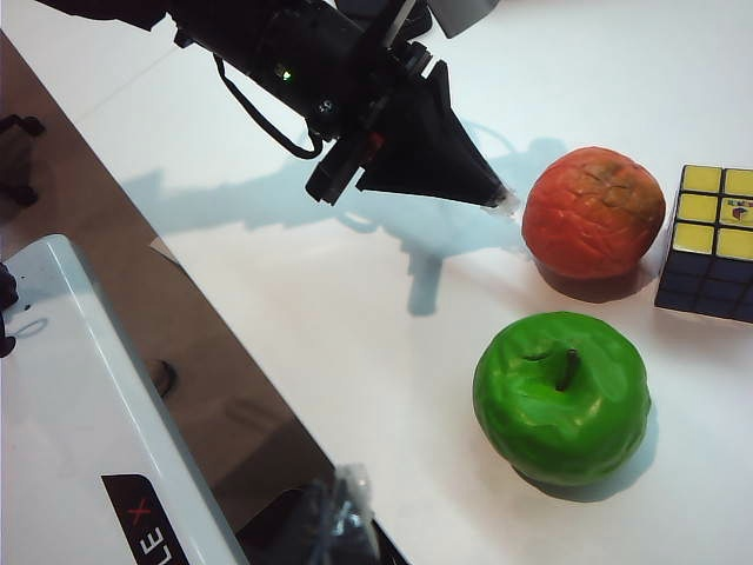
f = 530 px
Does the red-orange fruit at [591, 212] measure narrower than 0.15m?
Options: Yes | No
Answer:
Yes
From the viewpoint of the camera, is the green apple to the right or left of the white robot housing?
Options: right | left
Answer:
right
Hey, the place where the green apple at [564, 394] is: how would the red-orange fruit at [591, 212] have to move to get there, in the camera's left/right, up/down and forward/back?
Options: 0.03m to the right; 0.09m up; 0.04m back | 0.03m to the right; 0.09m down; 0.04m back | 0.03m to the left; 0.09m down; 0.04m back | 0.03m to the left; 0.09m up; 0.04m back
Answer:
0.03m to the left; 0.09m down; 0.04m back
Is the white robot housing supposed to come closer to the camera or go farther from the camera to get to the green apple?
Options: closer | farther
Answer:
closer
